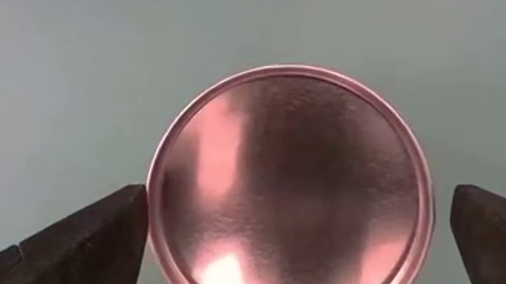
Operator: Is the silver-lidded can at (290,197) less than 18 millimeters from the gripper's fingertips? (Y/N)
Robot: Y
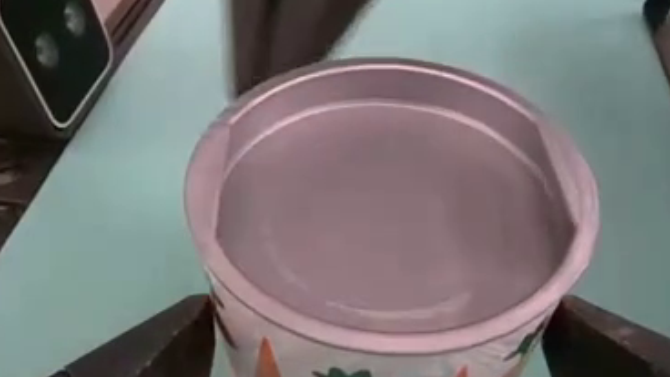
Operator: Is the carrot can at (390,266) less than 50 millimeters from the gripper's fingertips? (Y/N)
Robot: Y
